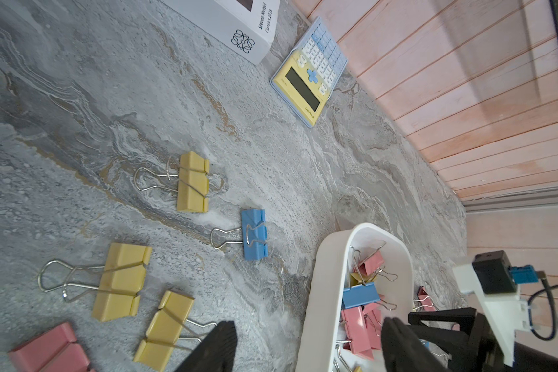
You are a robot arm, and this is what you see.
Is the gripper's horizontal pixel coordinate larger or smaller than the blue binder clip at (254, 227)'s, when x is measured from the left edge of the camera image?
A) larger
B) smaller
A
Would a rule saying the gripper must be to the right of the blue binder clip at (254, 227), in the camera's view, be satisfied?
A) yes
B) no
A
